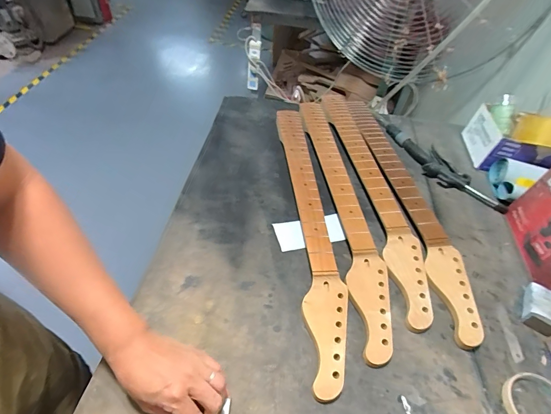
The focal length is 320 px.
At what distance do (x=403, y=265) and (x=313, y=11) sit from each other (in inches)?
44.09

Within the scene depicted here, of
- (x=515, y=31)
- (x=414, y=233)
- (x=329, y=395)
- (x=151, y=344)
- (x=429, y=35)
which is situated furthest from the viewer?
(x=429, y=35)

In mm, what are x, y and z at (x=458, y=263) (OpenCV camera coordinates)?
(319, 101, 572)

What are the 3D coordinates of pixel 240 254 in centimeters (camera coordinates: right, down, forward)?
(-6.2, 8.6, 56.7)

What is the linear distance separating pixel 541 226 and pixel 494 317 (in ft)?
0.629

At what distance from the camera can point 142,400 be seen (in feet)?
1.101

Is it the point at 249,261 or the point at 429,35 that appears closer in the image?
the point at 249,261

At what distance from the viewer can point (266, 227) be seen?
1.998ft

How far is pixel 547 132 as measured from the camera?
69.1 cm

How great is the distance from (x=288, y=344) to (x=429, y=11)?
1078 millimetres

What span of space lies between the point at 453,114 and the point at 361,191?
0.741 m

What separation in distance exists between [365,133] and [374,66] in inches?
23.53

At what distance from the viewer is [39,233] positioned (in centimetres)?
33.6

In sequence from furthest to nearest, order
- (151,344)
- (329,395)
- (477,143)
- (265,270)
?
1. (477,143)
2. (265,270)
3. (329,395)
4. (151,344)

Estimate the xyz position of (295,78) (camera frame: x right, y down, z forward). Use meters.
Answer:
(0.129, -0.864, 2.237)

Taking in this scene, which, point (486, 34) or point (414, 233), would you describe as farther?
point (486, 34)

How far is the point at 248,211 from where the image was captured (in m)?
0.631

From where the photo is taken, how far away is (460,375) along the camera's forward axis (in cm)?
45.8

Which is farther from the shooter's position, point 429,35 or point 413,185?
point 429,35

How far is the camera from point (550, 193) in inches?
23.14

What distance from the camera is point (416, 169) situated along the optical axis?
2.486 feet

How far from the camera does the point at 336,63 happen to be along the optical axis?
1921 millimetres

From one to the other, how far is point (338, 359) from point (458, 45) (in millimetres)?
1047
